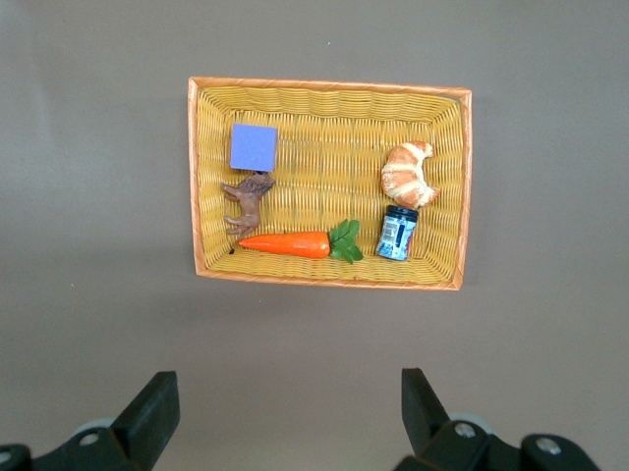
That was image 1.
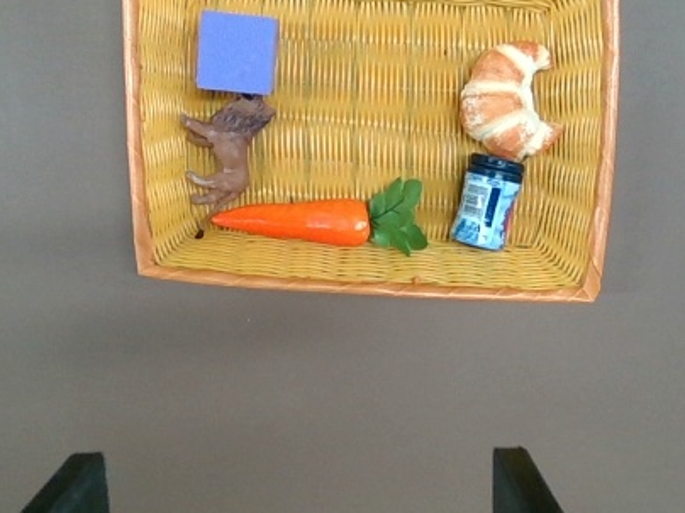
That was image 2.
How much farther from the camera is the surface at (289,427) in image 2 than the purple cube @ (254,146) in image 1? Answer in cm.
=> 10.9 centimeters
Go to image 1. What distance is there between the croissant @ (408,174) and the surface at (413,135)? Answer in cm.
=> ~7.5 centimeters
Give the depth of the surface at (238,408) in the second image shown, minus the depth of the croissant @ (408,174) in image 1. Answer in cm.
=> 8.8 centimeters
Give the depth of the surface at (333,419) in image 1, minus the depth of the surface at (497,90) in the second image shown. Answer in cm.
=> 10.6 centimeters
